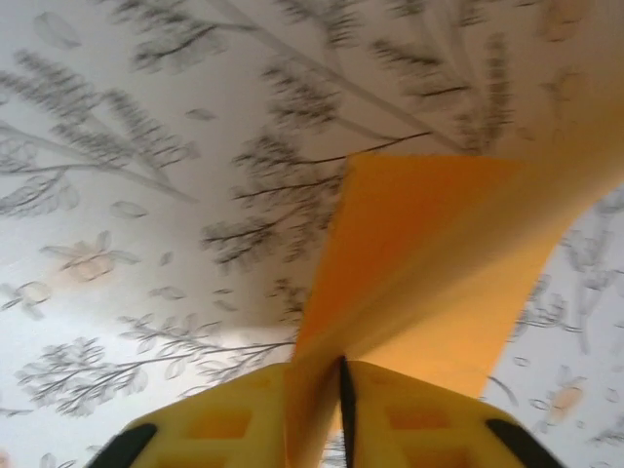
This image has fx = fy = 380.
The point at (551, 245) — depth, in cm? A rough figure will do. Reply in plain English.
Along the camera's viewing axis, the point at (551, 245) is 12 cm out.
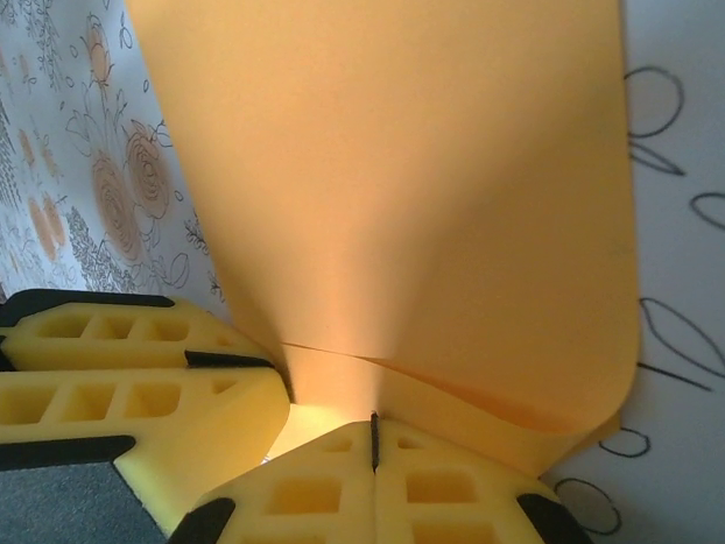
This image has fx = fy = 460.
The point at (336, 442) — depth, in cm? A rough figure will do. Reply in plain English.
Along the camera's viewing axis, the point at (336, 442) is 8 cm out.
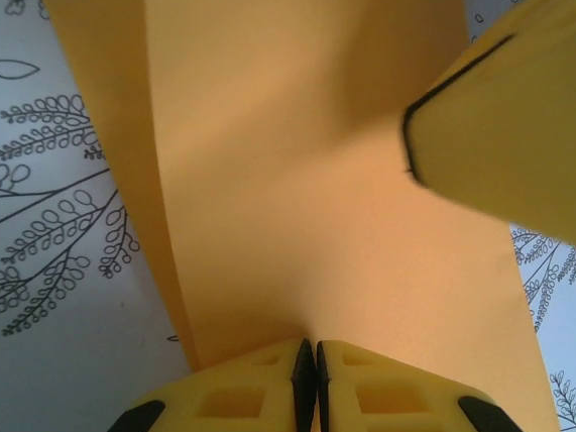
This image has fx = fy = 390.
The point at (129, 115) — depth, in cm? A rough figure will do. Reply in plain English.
Along the camera's viewing axis, the point at (129, 115) is 8 cm out.
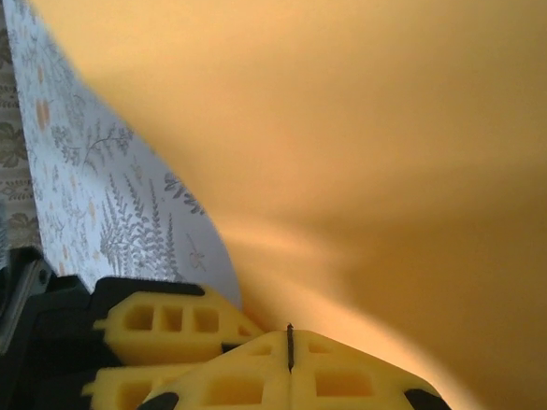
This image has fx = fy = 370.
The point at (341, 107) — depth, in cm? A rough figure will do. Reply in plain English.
Along the camera's viewing axis, the point at (341, 107) is 10 cm out.
